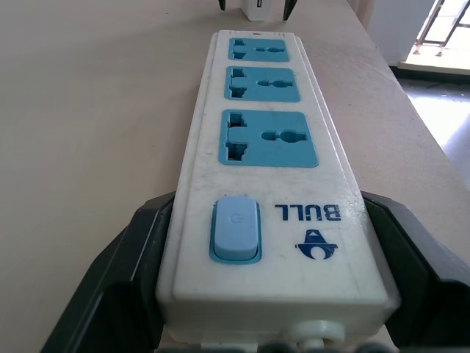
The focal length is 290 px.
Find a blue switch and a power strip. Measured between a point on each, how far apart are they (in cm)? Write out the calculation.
Blue switch: at (236, 234), depth ≈ 7.1 cm
Power strip: at (275, 257), depth ≈ 7.0 cm
Offset in the image plane ≈ 1.1 cm
Depth offset = 7.1 − 7.0 = 0.1 cm
Distance = √(offset in the image plane² + depth offset²) = √(1.1² + 0.1²) = 1.1 cm
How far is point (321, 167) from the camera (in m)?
0.094
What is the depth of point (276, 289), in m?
0.065
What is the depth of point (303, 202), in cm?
8.2
